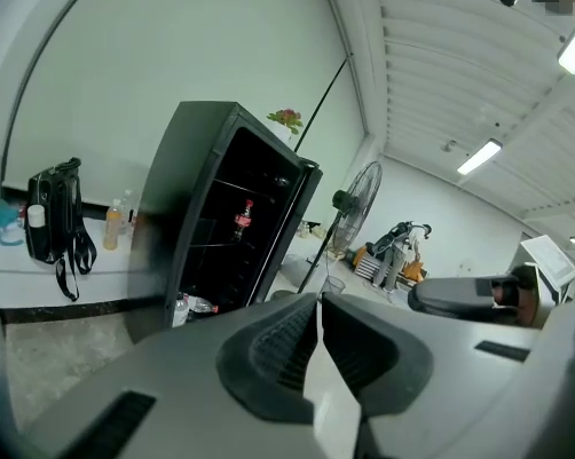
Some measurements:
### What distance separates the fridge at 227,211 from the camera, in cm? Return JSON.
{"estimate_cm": 71.9}

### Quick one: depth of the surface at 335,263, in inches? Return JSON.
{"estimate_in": 127.3}

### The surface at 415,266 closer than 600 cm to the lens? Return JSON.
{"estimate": true}

